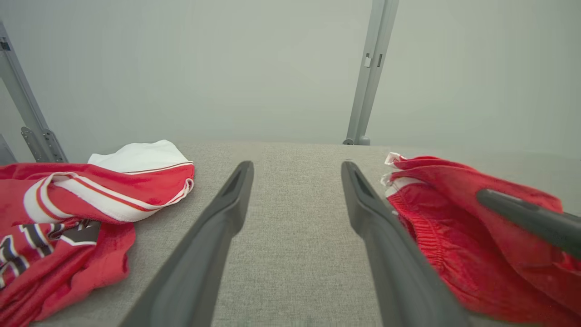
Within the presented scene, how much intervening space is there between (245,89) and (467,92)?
68.4 centimetres

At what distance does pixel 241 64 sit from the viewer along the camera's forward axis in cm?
60.7

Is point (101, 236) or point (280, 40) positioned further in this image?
point (280, 40)

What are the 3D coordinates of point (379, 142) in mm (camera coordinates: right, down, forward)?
(301, -47, 761)

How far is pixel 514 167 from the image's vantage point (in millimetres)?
385

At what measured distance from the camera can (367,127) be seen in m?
0.733

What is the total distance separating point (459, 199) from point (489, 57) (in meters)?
0.715

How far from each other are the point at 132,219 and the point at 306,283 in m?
0.170

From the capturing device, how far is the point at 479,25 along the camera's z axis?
1.916 ft

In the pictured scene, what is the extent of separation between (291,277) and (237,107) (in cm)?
56.5

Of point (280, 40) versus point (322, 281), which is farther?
point (280, 40)

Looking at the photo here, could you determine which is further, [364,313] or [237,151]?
[237,151]

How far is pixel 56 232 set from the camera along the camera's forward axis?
0.168m

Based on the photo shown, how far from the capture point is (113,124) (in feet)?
2.224

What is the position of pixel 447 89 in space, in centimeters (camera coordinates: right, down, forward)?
(48.0, -20.6, 67.3)

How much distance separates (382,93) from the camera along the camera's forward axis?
67.6 centimetres

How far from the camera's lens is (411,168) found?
0.206 m
